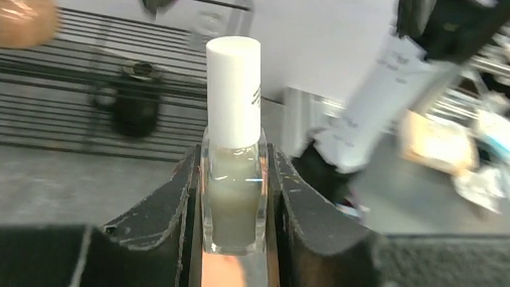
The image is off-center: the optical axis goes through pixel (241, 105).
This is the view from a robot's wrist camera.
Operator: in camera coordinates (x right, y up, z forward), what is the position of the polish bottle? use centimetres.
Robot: (-0.2, -1.3, 11.8)
